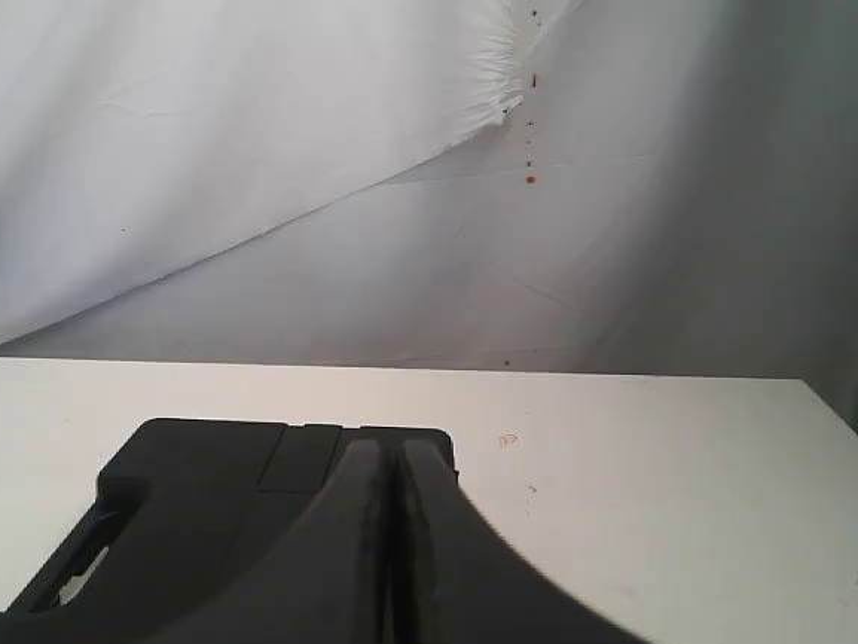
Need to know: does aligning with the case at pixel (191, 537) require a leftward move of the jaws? yes
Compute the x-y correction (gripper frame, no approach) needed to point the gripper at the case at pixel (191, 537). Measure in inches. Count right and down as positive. -3.9, 6.6
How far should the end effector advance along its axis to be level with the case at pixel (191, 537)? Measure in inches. 8.9
